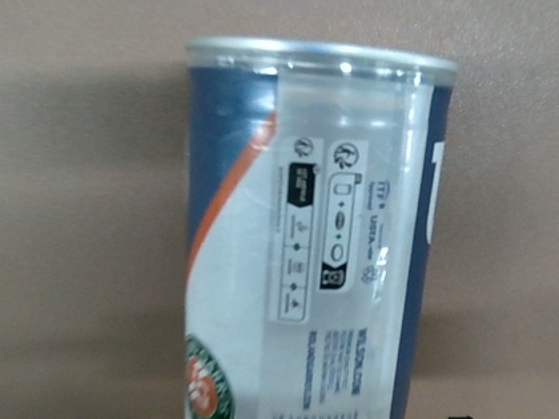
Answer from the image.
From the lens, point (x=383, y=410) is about 13.9 centimeters away.
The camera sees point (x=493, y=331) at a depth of 19.1 centimeters.
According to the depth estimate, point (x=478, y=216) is 18.2 centimeters from the camera.
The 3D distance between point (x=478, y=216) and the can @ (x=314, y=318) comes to 8.7 centimeters.
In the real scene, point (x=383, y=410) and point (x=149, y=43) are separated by 14.1 centimeters, point to point.
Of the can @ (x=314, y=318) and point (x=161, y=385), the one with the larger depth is point (x=161, y=385).
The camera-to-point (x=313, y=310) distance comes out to 12.8 centimeters.
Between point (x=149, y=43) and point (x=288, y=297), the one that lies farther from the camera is point (x=149, y=43).
